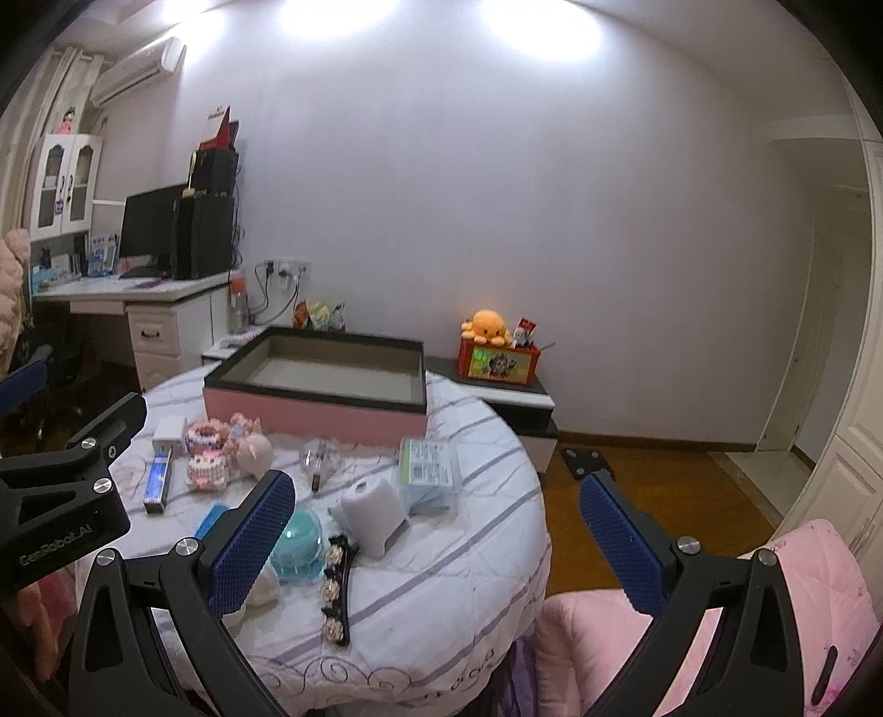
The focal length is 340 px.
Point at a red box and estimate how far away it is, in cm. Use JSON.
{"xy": [504, 364], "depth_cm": 140.7}
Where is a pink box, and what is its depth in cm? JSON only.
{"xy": [286, 364], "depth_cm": 54.5}
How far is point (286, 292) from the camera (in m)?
1.466
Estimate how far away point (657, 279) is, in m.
1.448
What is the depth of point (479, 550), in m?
0.263
